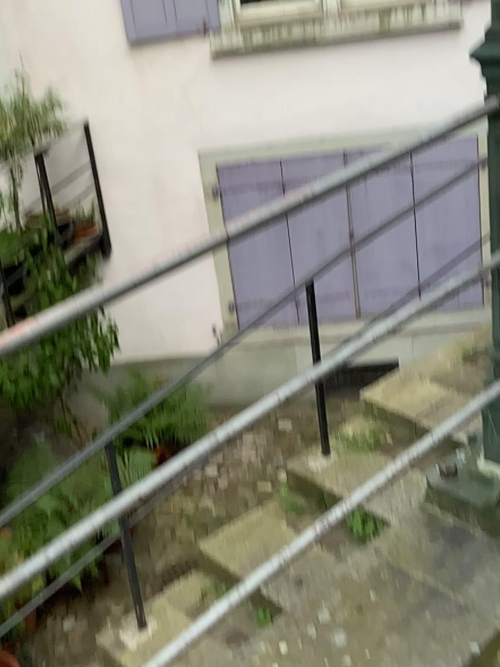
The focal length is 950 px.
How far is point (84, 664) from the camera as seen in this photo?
384cm

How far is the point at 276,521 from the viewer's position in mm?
4034

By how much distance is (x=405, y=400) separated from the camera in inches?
178

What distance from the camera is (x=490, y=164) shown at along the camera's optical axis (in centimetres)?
192

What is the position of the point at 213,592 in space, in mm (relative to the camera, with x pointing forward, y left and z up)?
(3873, 147, -1041)

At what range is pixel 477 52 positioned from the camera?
5.98ft

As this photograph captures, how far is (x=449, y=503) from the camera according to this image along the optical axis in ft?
7.16

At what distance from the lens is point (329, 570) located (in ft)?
6.97

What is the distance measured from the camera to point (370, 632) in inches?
76.9

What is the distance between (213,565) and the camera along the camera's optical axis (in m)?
3.98
